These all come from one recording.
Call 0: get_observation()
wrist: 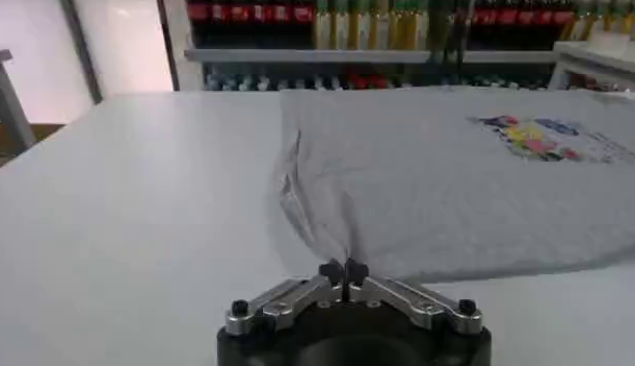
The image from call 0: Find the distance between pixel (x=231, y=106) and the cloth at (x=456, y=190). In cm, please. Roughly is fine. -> about 33 centimetres
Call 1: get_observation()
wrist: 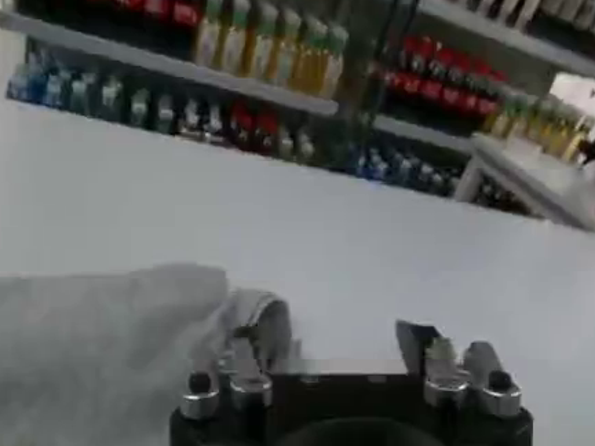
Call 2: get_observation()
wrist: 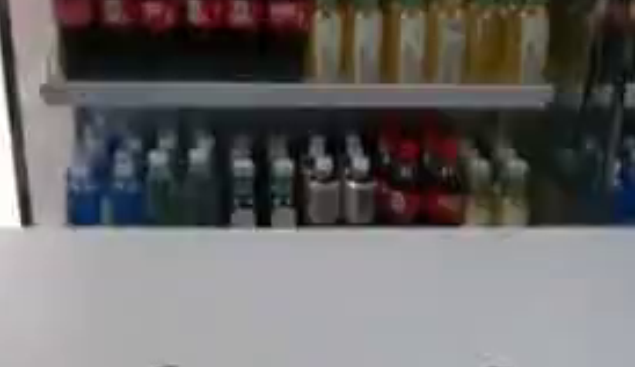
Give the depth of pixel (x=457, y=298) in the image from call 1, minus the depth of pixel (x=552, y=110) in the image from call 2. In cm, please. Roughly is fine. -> -96 centimetres
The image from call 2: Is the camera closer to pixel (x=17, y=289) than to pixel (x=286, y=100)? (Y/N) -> Y
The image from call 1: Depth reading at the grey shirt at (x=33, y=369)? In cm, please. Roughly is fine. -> about 23 centimetres
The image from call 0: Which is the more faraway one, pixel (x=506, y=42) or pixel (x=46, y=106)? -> pixel (x=46, y=106)
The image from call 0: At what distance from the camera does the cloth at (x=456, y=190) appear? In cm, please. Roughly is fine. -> about 32 centimetres
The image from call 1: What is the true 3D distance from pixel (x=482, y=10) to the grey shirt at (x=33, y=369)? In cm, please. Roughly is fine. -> about 152 centimetres
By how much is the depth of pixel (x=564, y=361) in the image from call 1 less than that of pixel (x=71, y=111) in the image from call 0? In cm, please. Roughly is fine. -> 154 centimetres
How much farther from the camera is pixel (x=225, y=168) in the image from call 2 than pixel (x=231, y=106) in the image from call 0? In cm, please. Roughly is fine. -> 95 centimetres
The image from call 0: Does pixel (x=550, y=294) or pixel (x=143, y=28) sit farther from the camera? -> pixel (x=143, y=28)
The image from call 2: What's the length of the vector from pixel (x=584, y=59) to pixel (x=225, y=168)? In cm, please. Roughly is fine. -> about 66 centimetres
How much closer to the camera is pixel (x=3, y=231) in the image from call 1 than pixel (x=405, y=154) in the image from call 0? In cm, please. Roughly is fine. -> 6 centimetres
